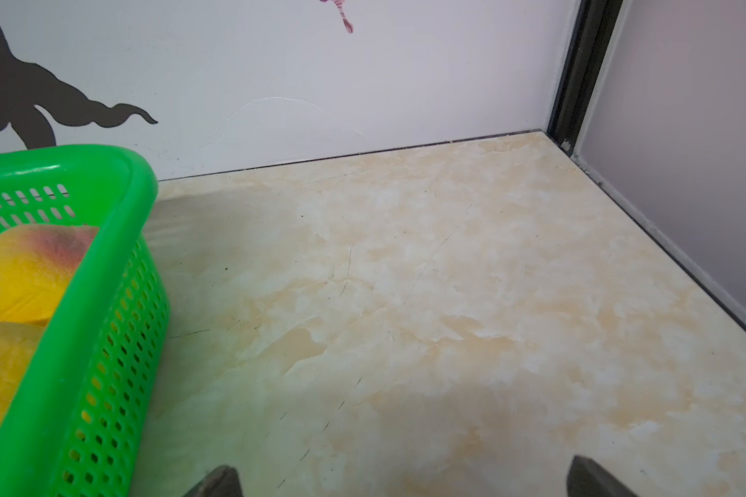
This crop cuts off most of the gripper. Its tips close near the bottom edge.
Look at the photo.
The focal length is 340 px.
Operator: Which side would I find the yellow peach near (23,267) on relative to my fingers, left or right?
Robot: left
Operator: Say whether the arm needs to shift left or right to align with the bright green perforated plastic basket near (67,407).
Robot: left
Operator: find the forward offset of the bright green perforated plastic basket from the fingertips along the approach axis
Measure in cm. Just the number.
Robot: 2.6
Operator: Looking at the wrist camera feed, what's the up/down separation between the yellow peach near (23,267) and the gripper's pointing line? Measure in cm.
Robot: up by 1.8
